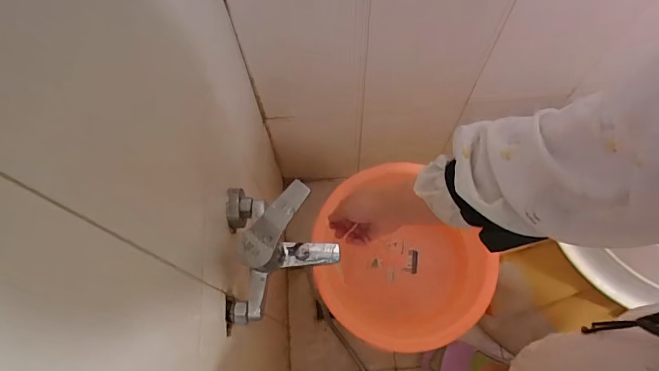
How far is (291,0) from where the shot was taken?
67.2 cm

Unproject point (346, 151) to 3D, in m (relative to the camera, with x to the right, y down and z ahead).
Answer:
(0.044, -0.087, 1.039)

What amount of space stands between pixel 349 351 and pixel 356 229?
62.7cm

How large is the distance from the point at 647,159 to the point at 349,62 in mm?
636

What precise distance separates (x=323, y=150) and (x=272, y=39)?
35.9 cm

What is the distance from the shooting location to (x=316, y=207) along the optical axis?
1170 millimetres

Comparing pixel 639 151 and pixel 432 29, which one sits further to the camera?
pixel 432 29

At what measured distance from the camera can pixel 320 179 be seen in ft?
3.846

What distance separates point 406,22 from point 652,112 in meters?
0.554

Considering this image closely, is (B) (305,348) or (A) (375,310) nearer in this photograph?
(A) (375,310)

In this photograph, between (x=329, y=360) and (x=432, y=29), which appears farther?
(x=329, y=360)

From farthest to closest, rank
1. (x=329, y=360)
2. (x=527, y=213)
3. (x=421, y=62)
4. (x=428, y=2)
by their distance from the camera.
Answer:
(x=329, y=360)
(x=421, y=62)
(x=428, y=2)
(x=527, y=213)

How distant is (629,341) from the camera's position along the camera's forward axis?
0.451 metres

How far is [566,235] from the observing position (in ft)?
1.151

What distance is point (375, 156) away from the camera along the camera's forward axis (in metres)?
1.053

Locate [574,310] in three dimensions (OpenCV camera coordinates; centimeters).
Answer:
(52.0, 26.6, 86.9)

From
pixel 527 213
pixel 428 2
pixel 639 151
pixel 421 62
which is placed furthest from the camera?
pixel 421 62

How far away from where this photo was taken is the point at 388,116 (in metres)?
0.953

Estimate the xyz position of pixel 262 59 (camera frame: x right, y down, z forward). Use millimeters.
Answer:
(-128, -241, 781)

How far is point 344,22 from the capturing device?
726 mm

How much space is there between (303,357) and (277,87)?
704 mm

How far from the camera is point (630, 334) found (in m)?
0.452

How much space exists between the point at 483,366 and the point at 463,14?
2.785 ft
